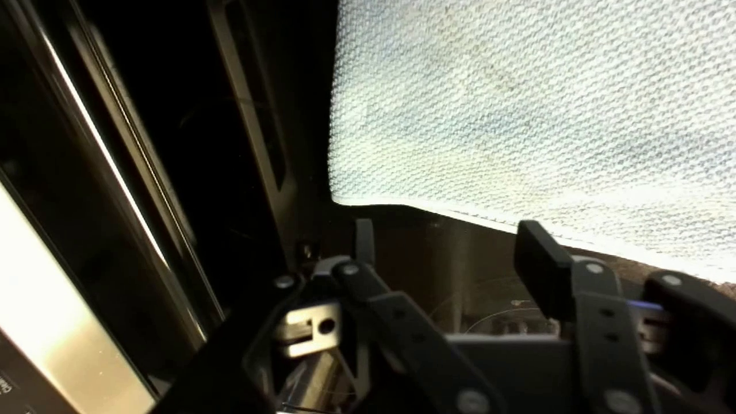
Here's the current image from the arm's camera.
please estimate depth for the point at 586,327
Use centimetres. Answer in a sentence.
The distance from the camera to the point at 586,327 comes out to 9.2 centimeters.
please estimate depth for the point at 577,326
Use centimetres. Answer in a sentence.
The distance from the camera to the point at 577,326 comes out to 9.4 centimeters.
please estimate depth for the point at 209,376
Use centimetres. Answer in a sentence.
The distance from the camera to the point at 209,376 comes out to 8.4 centimeters.
please estimate depth for the point at 545,312
Use centimetres. Answer in a sentence.
The distance from the camera to the point at 545,312 comes out to 14.1 centimeters.
please estimate depth for the point at 340,282
Use centimetres. Answer in a sentence.
The distance from the camera to the point at 340,282 comes out to 11.9 centimeters.
please estimate depth for the point at 621,356
Use centimetres. Answer in a sentence.
The distance from the camera to the point at 621,356 comes out to 8.2 centimeters.
Depth of the point at 506,363 from the viewer? Use centimetres. Answer in a sentence.
From the lens, the point at 506,363 is about 9.0 centimeters away.
What is the distance between the point at 621,356 and the point at 586,327, measured point to point? Use centimetres. Answer in a sentence.
The point at 586,327 lies at a distance from the point at 621,356 of about 1.1 centimeters.
